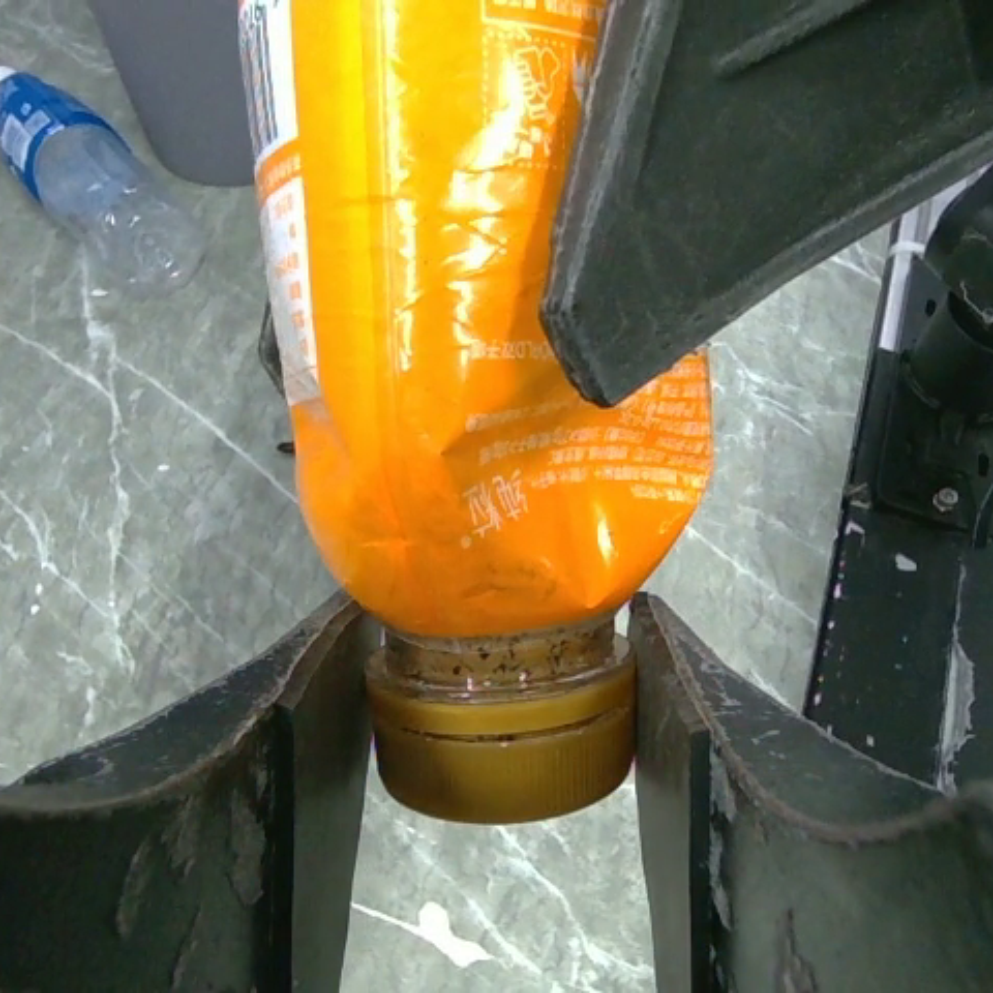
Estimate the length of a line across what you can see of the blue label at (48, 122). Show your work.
True size ≈ 5.4 cm
Edge pixels: (3, 153), (79, 103)
Size in the image = √((79 − 3)² + (153 − 103)²) = 91 px
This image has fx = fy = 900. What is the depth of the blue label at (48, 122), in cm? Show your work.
Distance from the camera = focal length × true size ÷ size in the image = 900 × 5.4 ÷ 91 = 53.4 cm
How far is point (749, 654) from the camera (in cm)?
43.5
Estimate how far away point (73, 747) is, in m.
0.392
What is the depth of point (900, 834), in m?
0.043
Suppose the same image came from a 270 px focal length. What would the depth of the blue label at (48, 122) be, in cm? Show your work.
Distance from the camera = focal length × true size ÷ size in the image = 270 × 5.4 ÷ 91 = 16.0 cm
